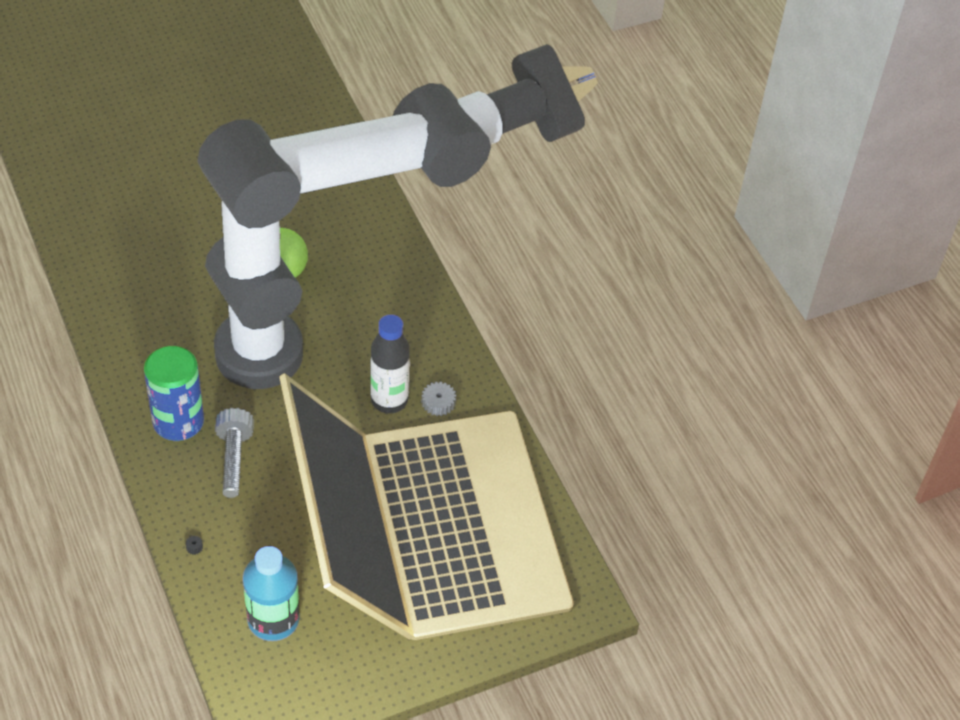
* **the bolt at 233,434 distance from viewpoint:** 2.28 m
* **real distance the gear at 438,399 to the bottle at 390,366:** 0.11 m
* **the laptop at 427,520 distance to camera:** 2.24 m
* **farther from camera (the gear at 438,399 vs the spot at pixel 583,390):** the spot at pixel 583,390
